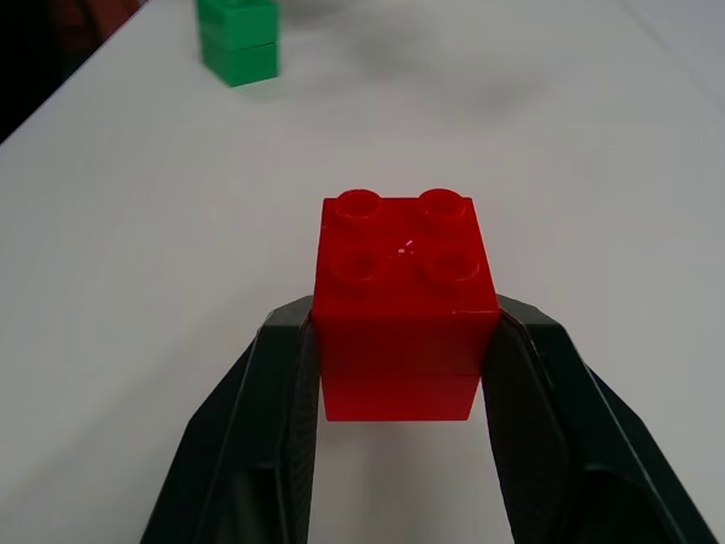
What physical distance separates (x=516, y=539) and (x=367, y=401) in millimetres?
37

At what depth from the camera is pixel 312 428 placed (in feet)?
0.247

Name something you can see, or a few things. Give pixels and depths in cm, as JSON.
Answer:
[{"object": "red cube", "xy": [405, 303], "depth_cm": 8.1}]

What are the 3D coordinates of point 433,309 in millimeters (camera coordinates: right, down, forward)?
(12, 6, 80)

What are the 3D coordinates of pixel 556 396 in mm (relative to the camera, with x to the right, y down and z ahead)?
(25, 16, 63)

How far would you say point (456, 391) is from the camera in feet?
0.315

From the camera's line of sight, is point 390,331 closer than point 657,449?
No

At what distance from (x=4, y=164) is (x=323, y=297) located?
192 millimetres

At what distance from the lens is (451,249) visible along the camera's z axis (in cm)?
8.7

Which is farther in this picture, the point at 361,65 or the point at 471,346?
the point at 361,65

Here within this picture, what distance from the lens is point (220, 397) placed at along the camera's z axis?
0.219 ft

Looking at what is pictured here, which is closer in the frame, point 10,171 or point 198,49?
point 10,171

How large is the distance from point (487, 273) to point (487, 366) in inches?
0.67

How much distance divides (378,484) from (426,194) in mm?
63

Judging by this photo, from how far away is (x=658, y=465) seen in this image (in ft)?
0.195

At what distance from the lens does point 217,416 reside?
0.064 metres

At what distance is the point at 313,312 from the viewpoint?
0.266ft

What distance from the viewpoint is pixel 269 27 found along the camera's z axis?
24.7cm
